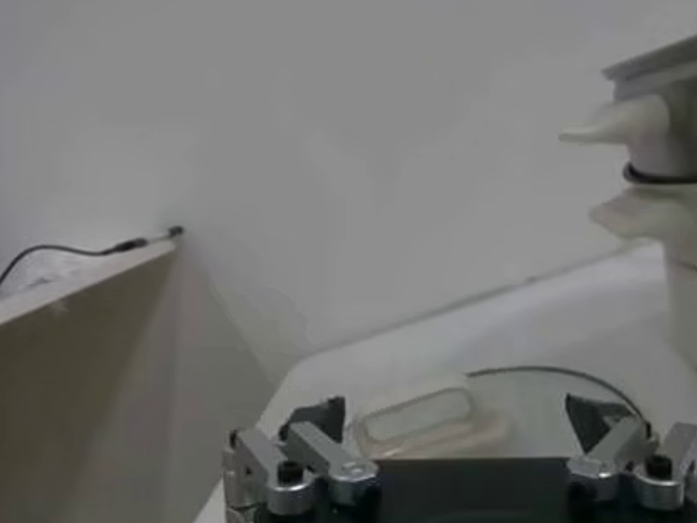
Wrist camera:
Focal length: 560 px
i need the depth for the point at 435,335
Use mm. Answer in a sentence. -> The distance from the camera to the point at 435,335 is 636 millimetres.
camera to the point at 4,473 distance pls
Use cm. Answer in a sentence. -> The depth of the point at 4,473 is 89.8 centimetres.
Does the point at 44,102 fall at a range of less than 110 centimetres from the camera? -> yes
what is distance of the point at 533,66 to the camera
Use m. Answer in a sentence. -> The camera is separated from the point at 533,66 by 0.635 metres.
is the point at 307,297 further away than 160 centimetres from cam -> no
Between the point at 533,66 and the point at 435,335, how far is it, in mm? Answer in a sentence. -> Measured point to point, the point at 435,335 and the point at 533,66 are 336 millimetres apart.
